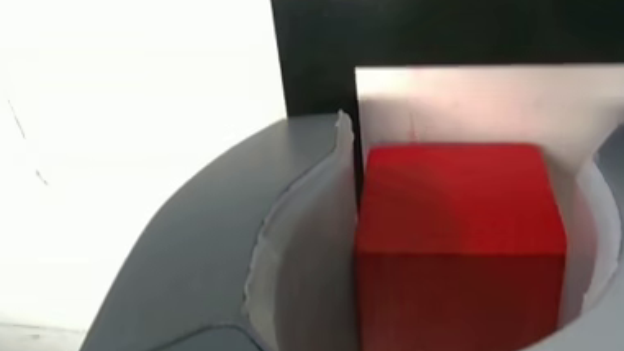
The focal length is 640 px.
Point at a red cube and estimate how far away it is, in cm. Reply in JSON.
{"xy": [461, 232], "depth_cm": 12.6}
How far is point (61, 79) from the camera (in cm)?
16.5
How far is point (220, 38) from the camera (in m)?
0.15
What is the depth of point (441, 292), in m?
0.13
